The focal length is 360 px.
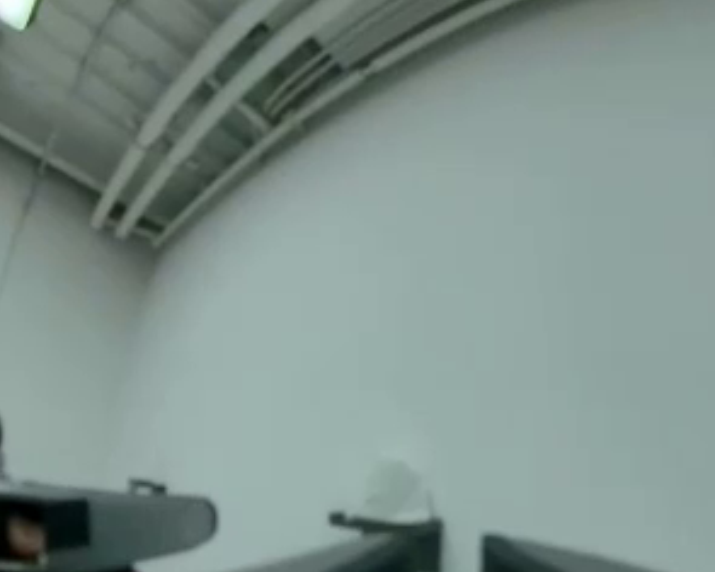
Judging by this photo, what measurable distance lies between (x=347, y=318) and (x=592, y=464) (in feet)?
2.002

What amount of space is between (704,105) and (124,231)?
301.5cm

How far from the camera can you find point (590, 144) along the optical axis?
0.628 metres

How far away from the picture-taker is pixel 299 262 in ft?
3.742

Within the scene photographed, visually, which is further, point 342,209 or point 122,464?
point 122,464

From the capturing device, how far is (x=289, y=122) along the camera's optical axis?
1584 millimetres

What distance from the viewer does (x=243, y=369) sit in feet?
3.618

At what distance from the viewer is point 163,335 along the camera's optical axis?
6.007 feet

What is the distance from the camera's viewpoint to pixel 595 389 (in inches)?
16.75

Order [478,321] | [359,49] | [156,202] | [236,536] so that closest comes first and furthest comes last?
[478,321] → [236,536] → [359,49] → [156,202]

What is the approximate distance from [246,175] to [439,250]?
1.539 m

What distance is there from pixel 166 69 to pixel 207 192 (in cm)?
72.5

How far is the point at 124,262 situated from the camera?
259.3 cm

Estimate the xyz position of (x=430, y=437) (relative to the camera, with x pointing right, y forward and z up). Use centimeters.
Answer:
(11.8, 57.4, -25.8)

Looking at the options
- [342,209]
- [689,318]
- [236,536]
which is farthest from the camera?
[342,209]

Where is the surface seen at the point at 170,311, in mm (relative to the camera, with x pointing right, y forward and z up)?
(-985, 1903, -108)

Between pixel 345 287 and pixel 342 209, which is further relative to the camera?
pixel 342 209

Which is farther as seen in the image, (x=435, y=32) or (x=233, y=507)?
(x=435, y=32)

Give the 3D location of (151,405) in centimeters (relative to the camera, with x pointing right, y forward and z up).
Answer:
(-98.2, 159.8, -51.5)

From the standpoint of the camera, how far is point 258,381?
102.0 centimetres

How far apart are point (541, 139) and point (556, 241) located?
283 millimetres

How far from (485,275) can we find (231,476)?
855 mm

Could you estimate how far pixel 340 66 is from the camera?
1.474 m
